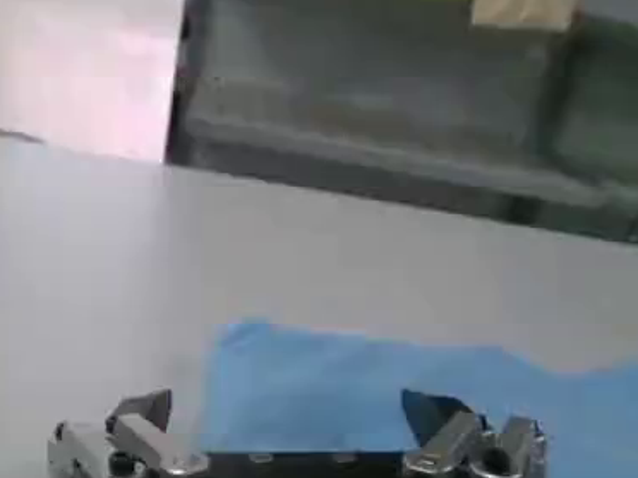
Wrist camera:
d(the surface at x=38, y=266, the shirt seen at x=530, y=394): 30.6 cm
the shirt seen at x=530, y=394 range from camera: 34.0 cm
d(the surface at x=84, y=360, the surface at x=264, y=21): 124.8 cm
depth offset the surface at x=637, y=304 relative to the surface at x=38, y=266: 18.8 cm
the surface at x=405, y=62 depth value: 146.6 cm
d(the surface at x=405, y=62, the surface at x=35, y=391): 137.2 cm
